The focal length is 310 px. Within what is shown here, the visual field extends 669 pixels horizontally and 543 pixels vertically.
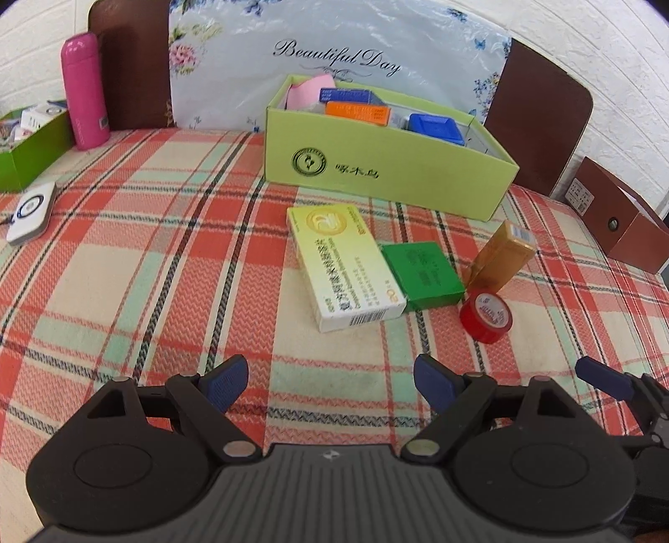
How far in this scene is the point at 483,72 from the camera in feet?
1.089

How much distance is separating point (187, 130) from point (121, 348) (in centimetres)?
35.3

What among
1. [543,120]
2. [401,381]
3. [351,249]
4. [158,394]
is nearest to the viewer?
[158,394]

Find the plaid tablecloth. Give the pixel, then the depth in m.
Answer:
(167, 259), 0.234 m

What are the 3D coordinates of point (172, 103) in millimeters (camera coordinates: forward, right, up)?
(368, -237, 271)

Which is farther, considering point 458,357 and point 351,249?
point 351,249

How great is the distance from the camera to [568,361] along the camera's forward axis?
0.238 m

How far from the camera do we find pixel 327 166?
30.2 centimetres

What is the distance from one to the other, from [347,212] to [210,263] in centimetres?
12.8

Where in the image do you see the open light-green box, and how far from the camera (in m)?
[389, 176], 0.308 m

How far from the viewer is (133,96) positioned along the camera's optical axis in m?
0.349

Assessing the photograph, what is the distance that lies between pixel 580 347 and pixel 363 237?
0.270 metres

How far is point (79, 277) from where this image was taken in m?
0.202

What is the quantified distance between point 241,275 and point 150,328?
0.083m

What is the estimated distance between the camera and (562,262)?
337 mm

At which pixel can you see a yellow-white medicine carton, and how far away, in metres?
[345, 267], 0.235 metres

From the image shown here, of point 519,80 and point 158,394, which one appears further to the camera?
point 519,80

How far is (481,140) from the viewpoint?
0.358 m

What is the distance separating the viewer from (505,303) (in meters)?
0.246

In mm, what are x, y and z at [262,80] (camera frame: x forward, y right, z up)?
(358, -94, 281)

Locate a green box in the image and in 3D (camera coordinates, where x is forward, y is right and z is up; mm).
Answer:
(422, 272), at (246, 76, 9)
